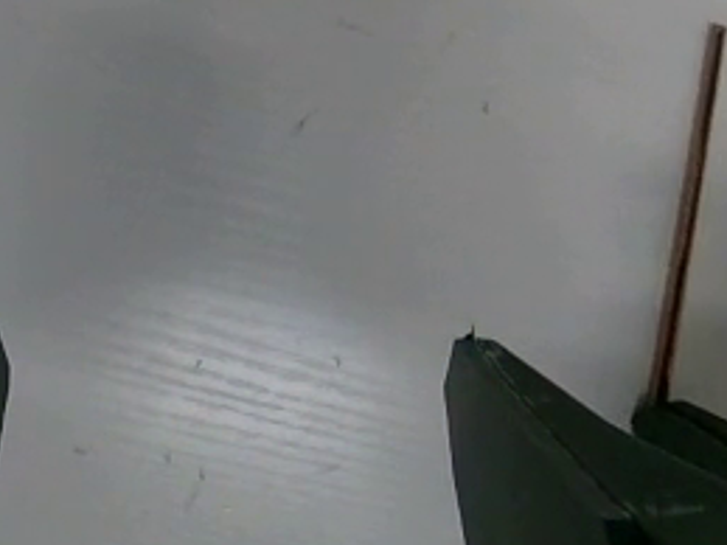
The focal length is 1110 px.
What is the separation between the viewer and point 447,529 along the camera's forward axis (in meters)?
0.35

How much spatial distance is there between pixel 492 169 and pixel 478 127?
0.044 feet

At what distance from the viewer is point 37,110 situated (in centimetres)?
24.5

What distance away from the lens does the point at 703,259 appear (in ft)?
1.11

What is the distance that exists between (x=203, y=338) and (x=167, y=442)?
0.104ft

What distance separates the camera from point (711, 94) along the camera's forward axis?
31.5 centimetres

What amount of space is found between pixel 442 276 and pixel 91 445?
104mm

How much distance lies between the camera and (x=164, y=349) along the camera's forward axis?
0.28 meters

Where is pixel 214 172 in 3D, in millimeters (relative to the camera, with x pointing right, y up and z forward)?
(-37, 24, 268)

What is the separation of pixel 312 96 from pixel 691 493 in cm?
19.0

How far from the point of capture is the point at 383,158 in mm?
284

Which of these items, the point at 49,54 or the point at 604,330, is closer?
the point at 49,54

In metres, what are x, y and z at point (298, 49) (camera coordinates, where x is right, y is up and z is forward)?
(-0.016, 0.054, 0.263)

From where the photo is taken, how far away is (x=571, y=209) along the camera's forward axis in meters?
0.31

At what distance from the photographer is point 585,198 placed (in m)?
0.31

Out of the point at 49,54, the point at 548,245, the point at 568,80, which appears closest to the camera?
the point at 49,54

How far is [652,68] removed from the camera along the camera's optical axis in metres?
0.30

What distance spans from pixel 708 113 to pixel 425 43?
93mm

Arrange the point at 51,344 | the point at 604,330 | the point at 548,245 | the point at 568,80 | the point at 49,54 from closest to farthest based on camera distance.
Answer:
the point at 49,54 < the point at 51,344 < the point at 568,80 < the point at 548,245 < the point at 604,330

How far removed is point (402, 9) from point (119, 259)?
0.303 feet

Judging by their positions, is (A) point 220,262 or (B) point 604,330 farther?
(B) point 604,330

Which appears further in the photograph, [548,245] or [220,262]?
[548,245]

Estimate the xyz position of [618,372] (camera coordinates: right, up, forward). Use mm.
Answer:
(77, -30, 345)
